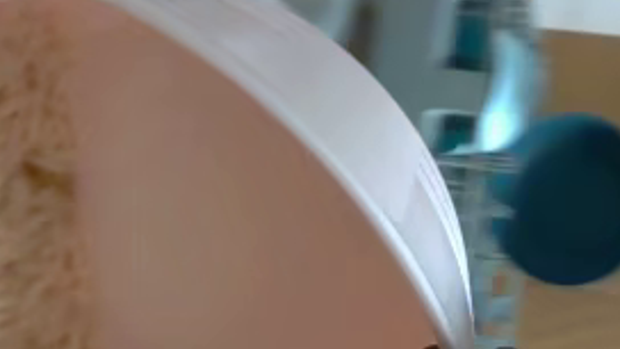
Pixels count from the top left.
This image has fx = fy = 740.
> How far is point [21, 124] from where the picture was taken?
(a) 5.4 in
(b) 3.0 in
(a)
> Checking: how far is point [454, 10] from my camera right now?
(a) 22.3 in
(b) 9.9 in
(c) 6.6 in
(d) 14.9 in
(a)
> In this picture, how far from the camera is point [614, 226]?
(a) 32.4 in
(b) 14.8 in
(a)
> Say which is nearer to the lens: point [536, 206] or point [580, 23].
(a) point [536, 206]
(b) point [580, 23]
(a)
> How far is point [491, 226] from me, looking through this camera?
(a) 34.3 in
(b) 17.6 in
(a)
